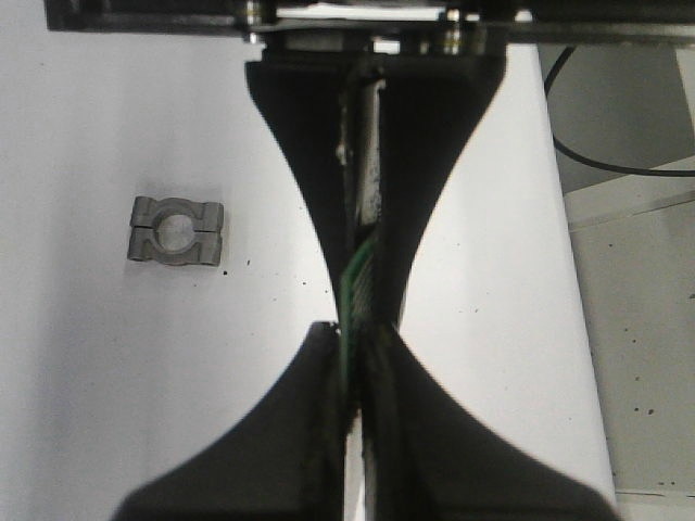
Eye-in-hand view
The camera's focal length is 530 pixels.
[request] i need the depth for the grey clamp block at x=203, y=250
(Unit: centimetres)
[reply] 31.1 cm
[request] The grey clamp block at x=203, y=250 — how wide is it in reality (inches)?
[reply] 2.1 in
